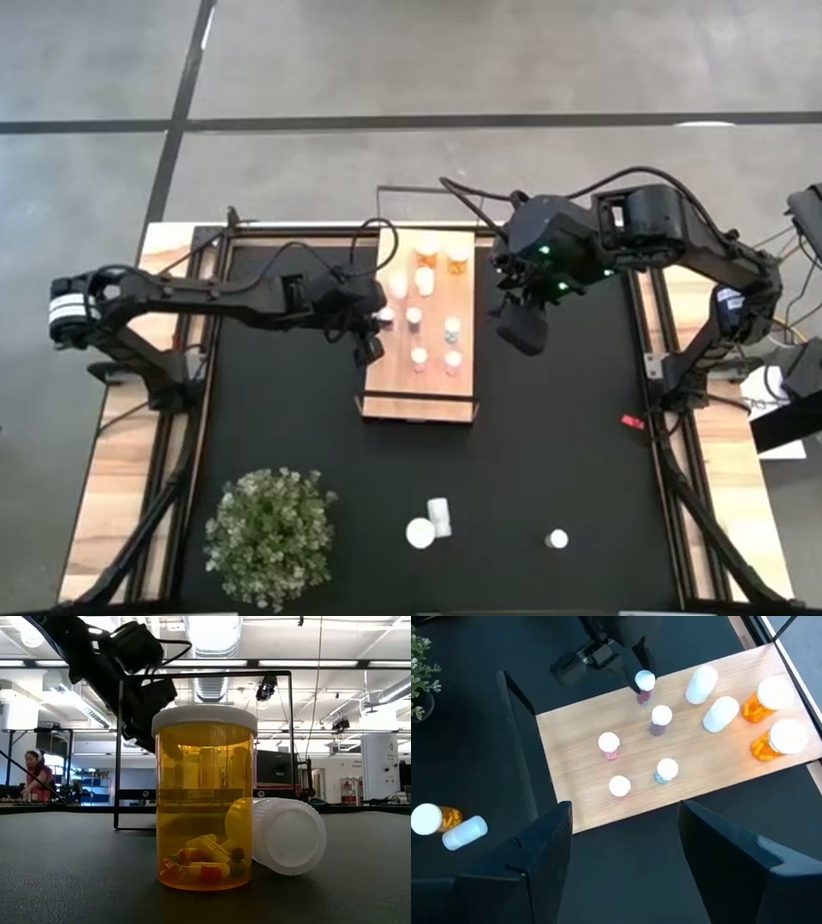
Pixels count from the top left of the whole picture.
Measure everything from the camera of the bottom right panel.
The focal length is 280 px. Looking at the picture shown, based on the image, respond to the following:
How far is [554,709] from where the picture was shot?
492mm

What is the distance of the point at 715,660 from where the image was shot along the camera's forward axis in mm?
451

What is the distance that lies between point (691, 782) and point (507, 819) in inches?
11.90

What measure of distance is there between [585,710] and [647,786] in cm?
15.6

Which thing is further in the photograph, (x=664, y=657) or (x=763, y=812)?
(x=664, y=657)

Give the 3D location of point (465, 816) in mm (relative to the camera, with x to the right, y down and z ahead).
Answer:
(-256, 79, 462)

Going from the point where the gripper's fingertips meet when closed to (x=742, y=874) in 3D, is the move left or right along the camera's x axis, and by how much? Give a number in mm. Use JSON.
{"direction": "right", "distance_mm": 24}

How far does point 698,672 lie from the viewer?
1.253 ft

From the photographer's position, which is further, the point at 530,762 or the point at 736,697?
the point at 736,697

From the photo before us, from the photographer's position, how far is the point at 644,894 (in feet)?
1.398

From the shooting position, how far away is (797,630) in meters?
1.386

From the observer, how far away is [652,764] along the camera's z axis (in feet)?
1.383

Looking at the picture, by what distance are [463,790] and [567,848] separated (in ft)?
1.482

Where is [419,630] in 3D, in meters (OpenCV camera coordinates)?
(-0.402, -0.283, 0.543)

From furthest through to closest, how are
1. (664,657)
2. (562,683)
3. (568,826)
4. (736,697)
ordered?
(664,657)
(736,697)
(562,683)
(568,826)

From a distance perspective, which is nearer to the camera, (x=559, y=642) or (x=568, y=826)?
(x=568, y=826)

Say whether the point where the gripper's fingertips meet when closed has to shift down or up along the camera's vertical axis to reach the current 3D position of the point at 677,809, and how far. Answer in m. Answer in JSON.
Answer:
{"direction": "down", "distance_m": 0.046}

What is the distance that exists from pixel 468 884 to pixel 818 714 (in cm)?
56.2

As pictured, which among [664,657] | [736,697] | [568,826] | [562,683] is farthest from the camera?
[664,657]

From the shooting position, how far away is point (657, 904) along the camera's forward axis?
0.423 metres

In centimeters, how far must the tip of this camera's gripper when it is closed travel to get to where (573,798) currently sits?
31.6

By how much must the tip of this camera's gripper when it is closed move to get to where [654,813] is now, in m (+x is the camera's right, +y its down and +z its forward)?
(0.054, 0.053, 0.339)

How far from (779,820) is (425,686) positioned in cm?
56.9

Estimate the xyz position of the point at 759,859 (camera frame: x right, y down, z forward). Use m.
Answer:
(0.032, 0.020, 0.064)

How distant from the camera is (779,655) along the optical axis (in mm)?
475

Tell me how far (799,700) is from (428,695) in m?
0.632

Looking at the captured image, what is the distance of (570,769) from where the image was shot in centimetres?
42.5
